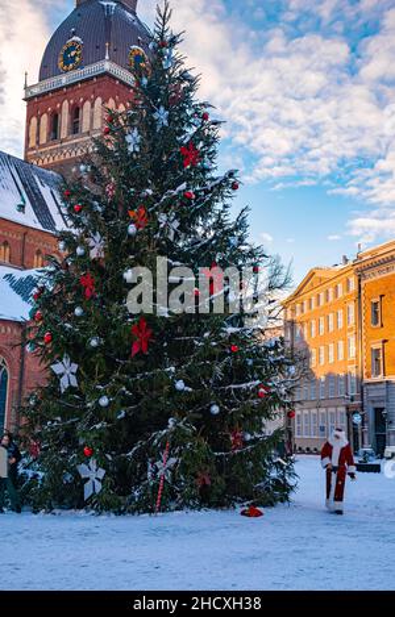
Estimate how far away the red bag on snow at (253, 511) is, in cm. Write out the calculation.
Endpoints: (240, 512), (263, 512)
True span ≈ 39.4 cm
Apparent span = 263 - 240 = 23 px
Focal length ≈ 650 px
Distance = focal length · true span / apparent span = 650 · 39.4 / 23 = 1113.5 cm
